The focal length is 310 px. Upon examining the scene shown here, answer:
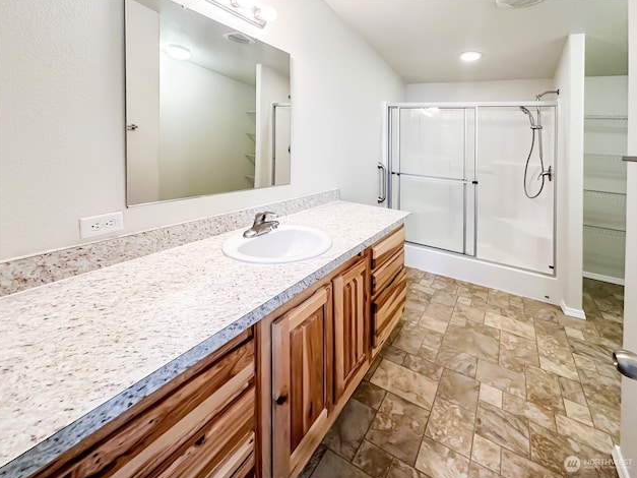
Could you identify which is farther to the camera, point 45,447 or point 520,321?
point 520,321

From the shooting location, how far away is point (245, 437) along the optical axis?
2.80 feet

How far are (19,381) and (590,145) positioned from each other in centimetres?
453

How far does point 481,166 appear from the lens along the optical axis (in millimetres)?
3499

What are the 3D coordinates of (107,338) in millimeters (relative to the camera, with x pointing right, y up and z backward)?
(-449, -211, -661)

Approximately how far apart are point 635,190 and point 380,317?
3.88ft

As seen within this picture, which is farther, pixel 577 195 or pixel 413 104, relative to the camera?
pixel 413 104

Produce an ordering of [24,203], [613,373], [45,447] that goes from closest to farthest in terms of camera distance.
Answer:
1. [45,447]
2. [24,203]
3. [613,373]

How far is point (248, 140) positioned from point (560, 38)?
8.68ft

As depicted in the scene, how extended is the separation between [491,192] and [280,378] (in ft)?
11.3

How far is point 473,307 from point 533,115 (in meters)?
2.05

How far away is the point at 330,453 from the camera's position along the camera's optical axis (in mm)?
1388

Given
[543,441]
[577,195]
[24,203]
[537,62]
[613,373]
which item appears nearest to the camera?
[24,203]

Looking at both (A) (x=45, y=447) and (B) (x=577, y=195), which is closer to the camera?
(A) (x=45, y=447)

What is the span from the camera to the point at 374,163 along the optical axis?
3292 millimetres

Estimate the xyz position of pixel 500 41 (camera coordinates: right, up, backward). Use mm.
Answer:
(1510, 1640, -2576)

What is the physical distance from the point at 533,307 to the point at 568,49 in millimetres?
2111

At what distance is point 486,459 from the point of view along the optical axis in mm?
1343

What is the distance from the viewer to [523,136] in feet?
10.8

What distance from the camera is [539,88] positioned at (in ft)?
11.9

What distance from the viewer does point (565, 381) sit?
1.81m

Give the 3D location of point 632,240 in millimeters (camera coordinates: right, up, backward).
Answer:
(1078, -5, -1065)

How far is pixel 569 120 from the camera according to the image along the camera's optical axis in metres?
2.43
